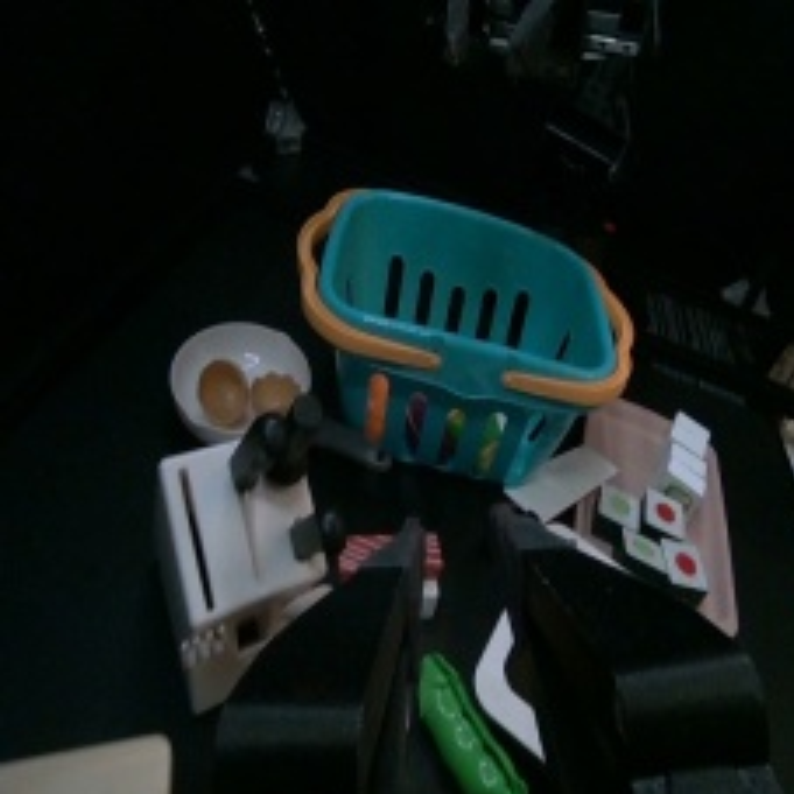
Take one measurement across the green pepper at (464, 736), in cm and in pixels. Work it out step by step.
Actual span ≈ 3.0 cm
Edge pixels: (440, 751), (485, 724)
Span in pixels = sqrt((485 - 440)^2 + (751 - 724)^2) = 52 px
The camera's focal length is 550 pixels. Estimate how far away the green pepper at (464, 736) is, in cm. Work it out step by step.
Distance = focal length * actual span / span in pixels = 550 * 3.0 / 52 = 31.7 cm
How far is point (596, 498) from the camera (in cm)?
51.7
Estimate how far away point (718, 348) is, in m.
0.79
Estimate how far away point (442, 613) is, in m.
0.42
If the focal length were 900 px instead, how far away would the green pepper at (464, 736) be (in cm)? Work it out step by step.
Distance = focal length * actual span / span in pixels = 900 * 3.0 / 52 = 51.9 cm
